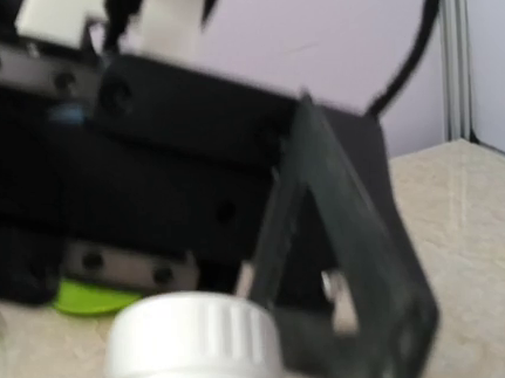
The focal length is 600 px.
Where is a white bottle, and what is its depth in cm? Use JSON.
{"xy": [193, 357], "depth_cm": 8.4}
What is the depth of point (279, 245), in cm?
13.7
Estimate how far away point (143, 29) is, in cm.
15.6
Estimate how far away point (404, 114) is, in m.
0.89
